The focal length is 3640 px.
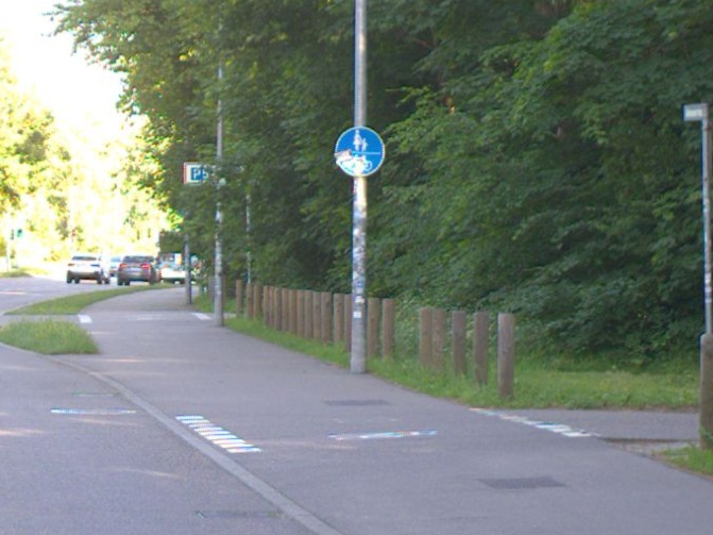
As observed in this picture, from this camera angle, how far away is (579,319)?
44.4 meters

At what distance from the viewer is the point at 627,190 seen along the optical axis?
45102mm

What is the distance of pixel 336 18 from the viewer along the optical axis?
59.6 metres

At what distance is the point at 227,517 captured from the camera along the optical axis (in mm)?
22268

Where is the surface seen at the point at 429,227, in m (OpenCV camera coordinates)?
(1.09, -0.61, 54.67)

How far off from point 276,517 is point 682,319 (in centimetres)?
2204

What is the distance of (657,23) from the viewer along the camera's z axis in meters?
42.4

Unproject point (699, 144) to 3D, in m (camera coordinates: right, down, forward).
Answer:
(3.96, -1.42, 42.41)

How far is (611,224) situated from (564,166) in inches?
93.4

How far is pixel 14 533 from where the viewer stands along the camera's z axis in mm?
20617

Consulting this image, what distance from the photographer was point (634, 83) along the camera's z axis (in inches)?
1662

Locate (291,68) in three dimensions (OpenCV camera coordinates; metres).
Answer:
(-1.09, -3.30, 60.99)

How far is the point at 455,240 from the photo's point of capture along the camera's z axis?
5561cm

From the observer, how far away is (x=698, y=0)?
141 feet
